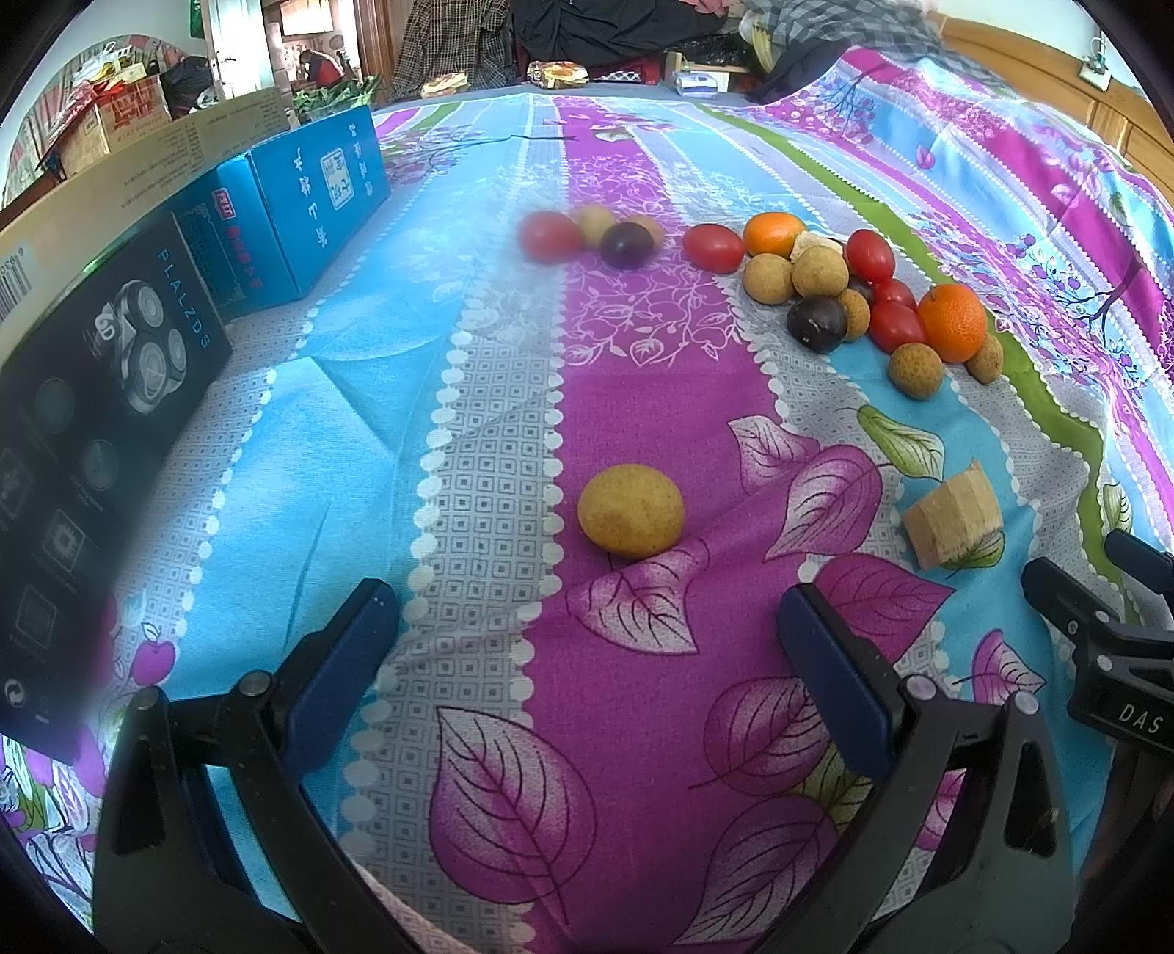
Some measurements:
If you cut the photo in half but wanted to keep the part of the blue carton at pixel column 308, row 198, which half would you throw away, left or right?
right
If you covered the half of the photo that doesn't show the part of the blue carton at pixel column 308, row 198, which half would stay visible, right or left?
left
